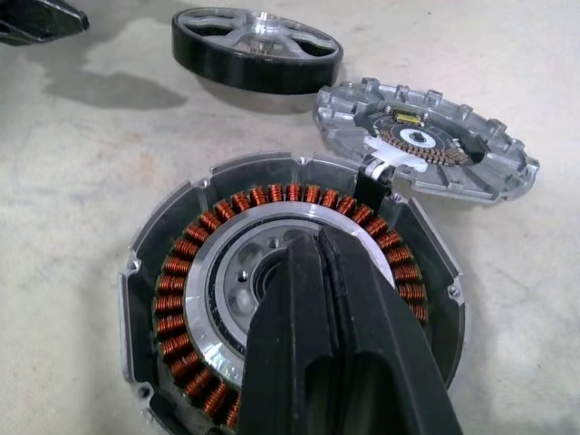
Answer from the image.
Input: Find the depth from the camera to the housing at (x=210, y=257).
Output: I'd estimate 0.106 meters.
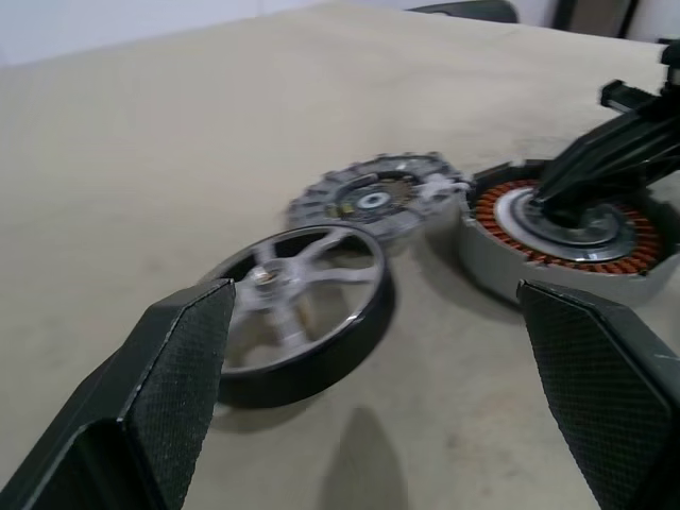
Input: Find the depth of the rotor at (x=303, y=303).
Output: I'd estimate 0.142 meters.
